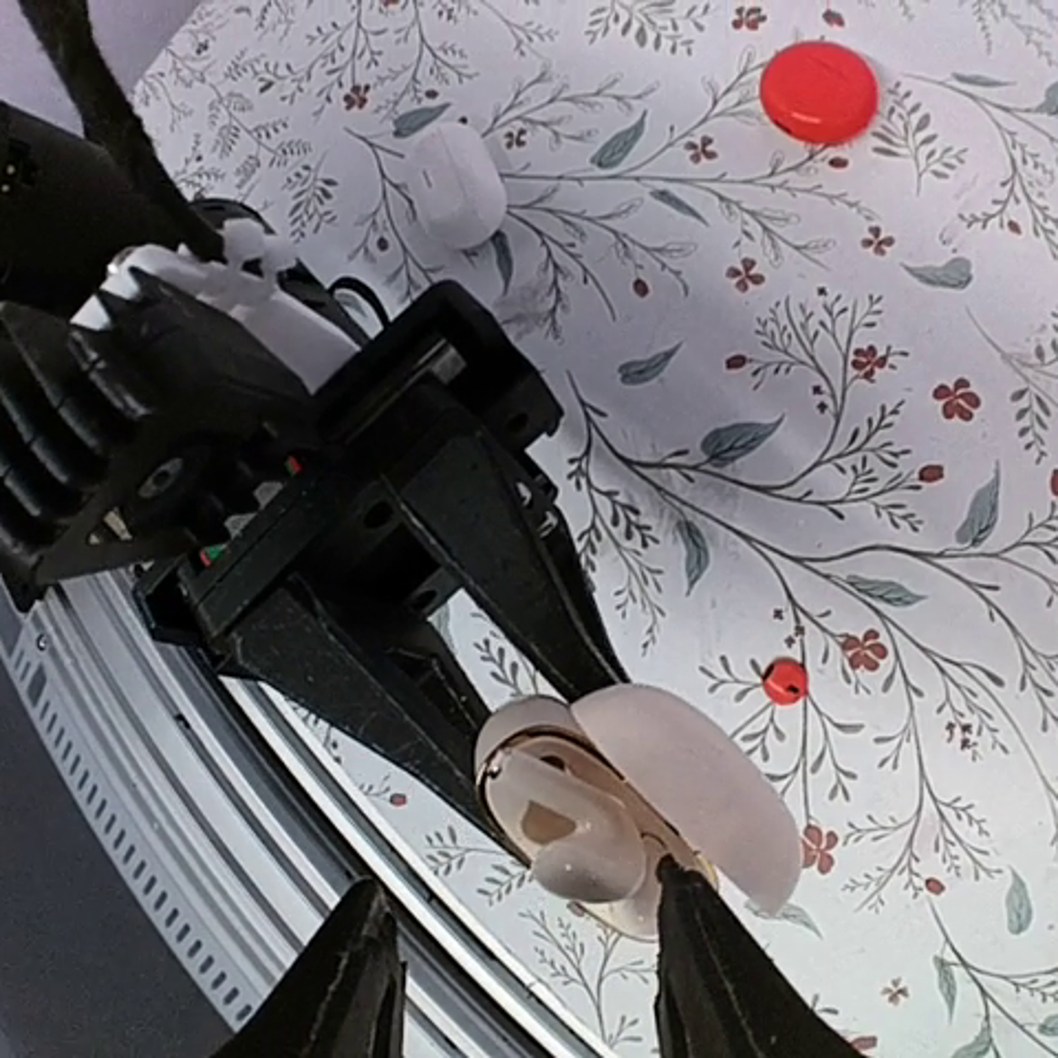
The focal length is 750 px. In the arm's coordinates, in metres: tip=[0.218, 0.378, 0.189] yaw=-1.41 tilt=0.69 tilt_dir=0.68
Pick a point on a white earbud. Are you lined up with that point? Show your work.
White earbud: pixel (589, 858)
Where the gripper would land if it went straight down: (573, 865)
Offset right in the image ~ 0.003 m
Offset up in the image ~ 0.001 m
Image right, in the arm's axes = (cos(yaw), sin(yaw)) = (cos(-1.41), sin(-1.41)) = (0.160, -0.987)
Image up, in the arm's axes = (-sin(yaw), cos(yaw)) = (0.987, 0.160)
Move = offset right * image right + offset up * image up = 0.003 * (0.160, -0.987) + 0.001 * (0.987, 0.160) = (0.001, -0.003) m
New position = tip + move = (0.218, 0.378) + (0.001, -0.003) = (0.219, 0.375) m
Length of the move = sqrt(0.001**2 + (-0.003)**2) = 0.003 m
Lined up (within 0.02 m)? 0.003 < 0.02, so yes
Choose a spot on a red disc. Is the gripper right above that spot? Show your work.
Red disc: pixel (818, 93)
Where the gripper would land if it went straight down: (573, 865)
Offset right in the image ~ 0.067 m
Offset up in the image ~ 0.239 m
Image right, in the arm's axes = (cos(yaw), sin(yaw)) = (cos(-1.41), sin(-1.41)) = (0.160, -0.987)
Image up, in the arm's axes = (-sin(yaw), cos(yaw)) = (0.987, 0.160)
Move = offset right * image right + offset up * image up = 0.067 * (0.160, -0.987) + 0.239 * (0.987, 0.160) = (0.247, -0.028) m
New position = tip + move = (0.218, 0.378) + (0.247, -0.028) = (0.465, 0.350) m
Length of the move = sqrt(0.247**2 + (-0.028)**2) = 0.249 m
Lined up (within 0.02 m)? 0.249 >= 0.02, so no
